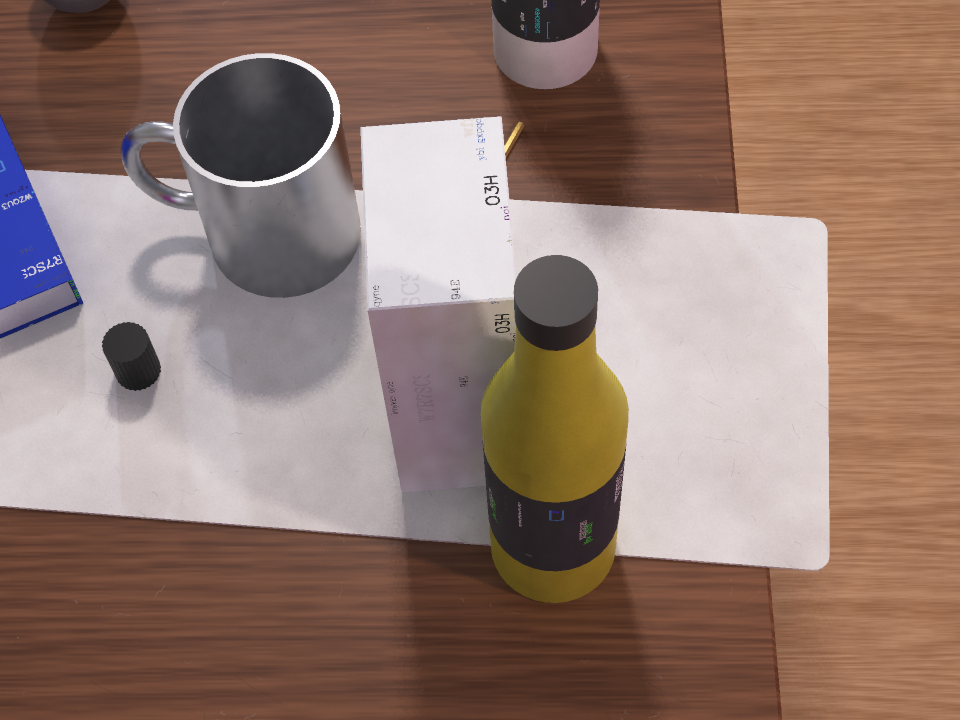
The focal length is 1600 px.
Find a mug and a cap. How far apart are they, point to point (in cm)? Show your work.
Mug: at (254, 143), depth: about 85.0 cm
Cap: at (131, 356), depth: about 79.3 cm
Gap across the image: about 12.5 cm
Depth gap = 85.0 - 79.3 = 5.7 cm
Distance = sqrt(gap across the image^2 + depth gap^2) = sqrt(12.5^2 + 5.7^2) = 13.7 cm
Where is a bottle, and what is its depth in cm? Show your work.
Location: (554, 440)
Edges: (482, 429), (627, 429)
Size in the image = 627 - 482 = 145 px
Real size: about 5.8 cm
Distance from the camera = focal length * real size / size in the image = 1600 * 5.8 / 145 = 64.0 cm
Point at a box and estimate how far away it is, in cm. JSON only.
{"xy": [438, 288], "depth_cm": 63.6}
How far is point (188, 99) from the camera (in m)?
0.784
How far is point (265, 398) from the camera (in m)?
0.813
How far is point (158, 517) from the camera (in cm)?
78.3
